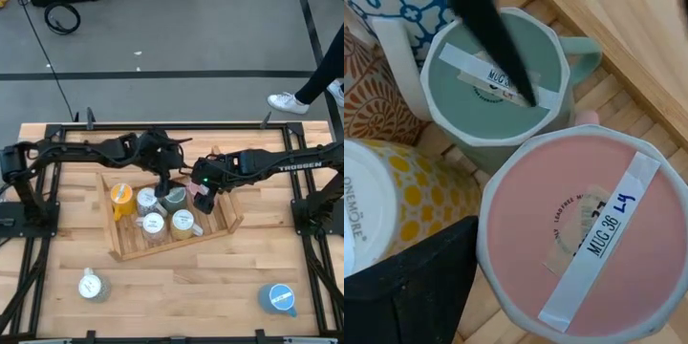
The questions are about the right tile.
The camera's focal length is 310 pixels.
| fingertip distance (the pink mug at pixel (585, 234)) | 1 cm |
